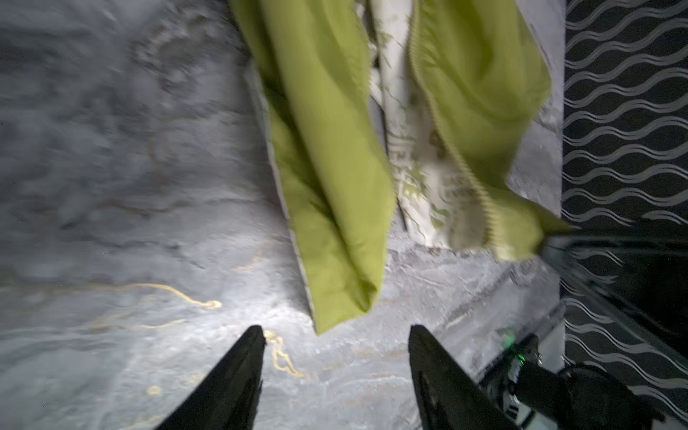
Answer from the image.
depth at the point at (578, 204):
551 mm.
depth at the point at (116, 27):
128 mm.
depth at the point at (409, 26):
200 mm.
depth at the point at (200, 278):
153 mm.
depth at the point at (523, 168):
416 mm.
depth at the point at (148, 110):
137 mm.
